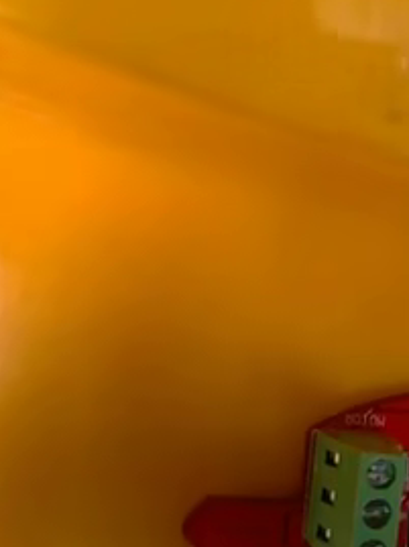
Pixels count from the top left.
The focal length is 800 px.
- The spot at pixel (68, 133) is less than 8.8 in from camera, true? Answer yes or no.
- Yes
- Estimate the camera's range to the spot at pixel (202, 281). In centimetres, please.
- About 11.1 cm from the camera.
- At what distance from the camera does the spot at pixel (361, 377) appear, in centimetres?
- 11.5 cm, roughly.
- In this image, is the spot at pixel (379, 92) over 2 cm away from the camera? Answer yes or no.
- Yes
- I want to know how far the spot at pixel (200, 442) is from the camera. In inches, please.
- Close to 4.5 in.
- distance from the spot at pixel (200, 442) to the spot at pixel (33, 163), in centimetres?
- Approximately 4.4 cm.
